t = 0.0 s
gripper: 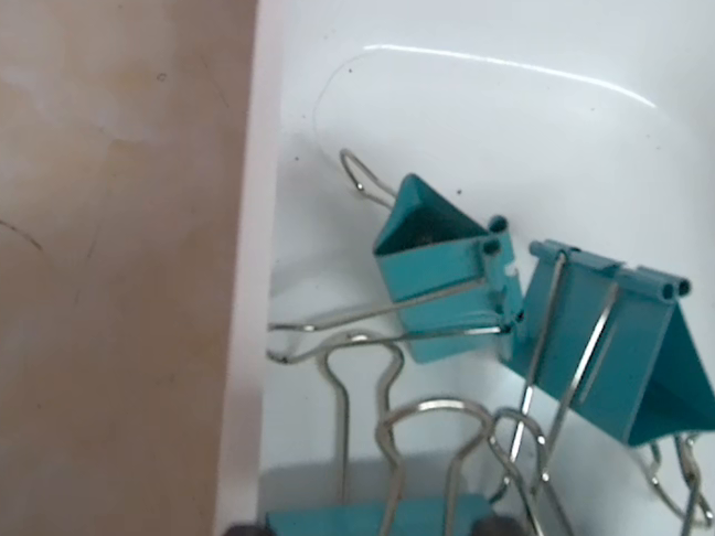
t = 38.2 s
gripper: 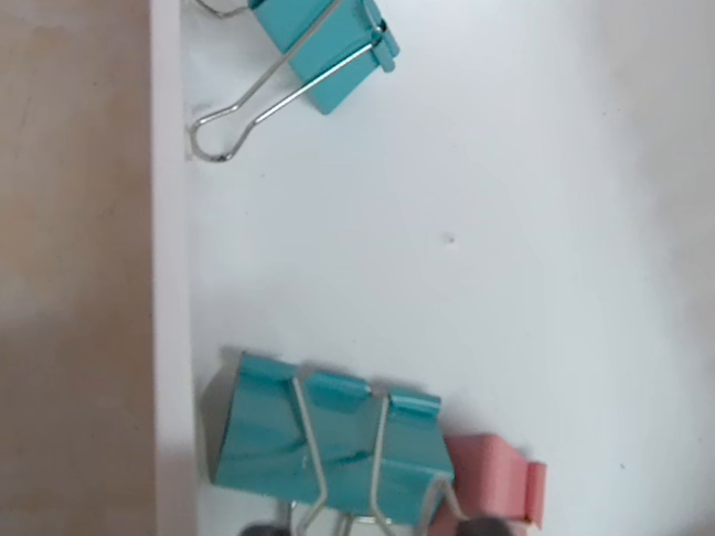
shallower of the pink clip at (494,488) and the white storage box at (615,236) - The pink clip.
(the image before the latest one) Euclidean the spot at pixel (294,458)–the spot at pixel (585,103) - 133 mm.
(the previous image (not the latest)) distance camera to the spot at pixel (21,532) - 164 mm.
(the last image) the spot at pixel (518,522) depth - 183 mm.
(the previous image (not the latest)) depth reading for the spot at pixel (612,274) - 168 mm.
